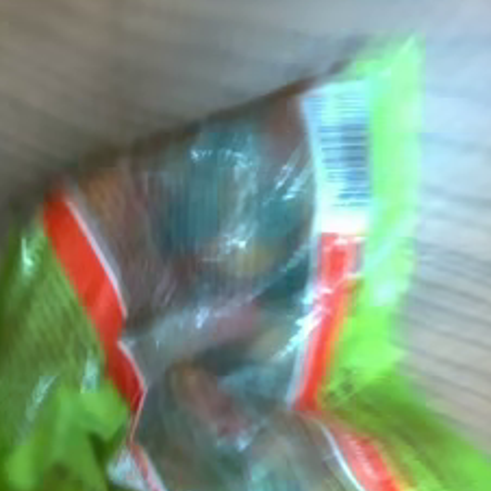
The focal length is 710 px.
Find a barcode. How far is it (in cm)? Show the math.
Position in the image: (337, 101)
Endpoints: (335, 83), (338, 231)
Span in pixels = sqrt((338 - 335)^2 + (231 - 83)^2) = 148 px
Physical span ≈ 3.7 cm
Distance = focal length * physical span / span in pixels = 710 * 3.7 / 148 = 17.8 cm
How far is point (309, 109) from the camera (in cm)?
17.2
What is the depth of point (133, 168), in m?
0.172
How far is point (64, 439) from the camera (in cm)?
16.7
